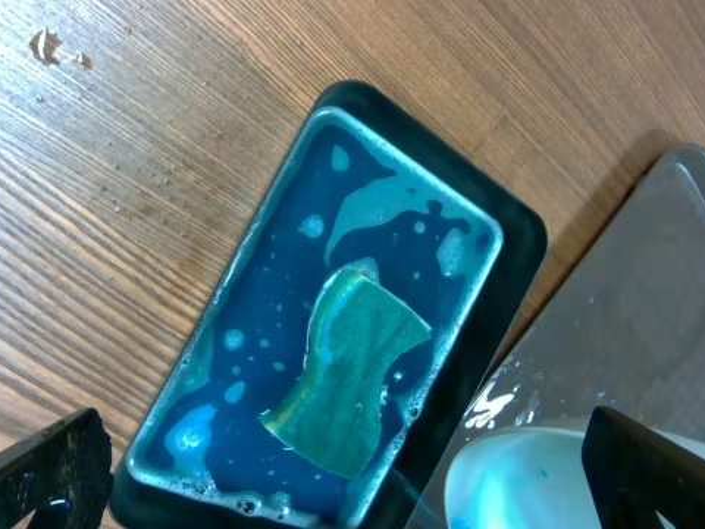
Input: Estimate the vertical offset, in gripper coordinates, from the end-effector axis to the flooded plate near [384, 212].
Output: The gripper should go 3.4 centimetres down.
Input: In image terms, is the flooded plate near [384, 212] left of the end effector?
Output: no
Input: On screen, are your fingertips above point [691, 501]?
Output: Yes.
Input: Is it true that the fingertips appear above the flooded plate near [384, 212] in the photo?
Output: No.
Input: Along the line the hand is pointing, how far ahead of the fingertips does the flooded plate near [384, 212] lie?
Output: 22.4 centimetres along the approach axis.
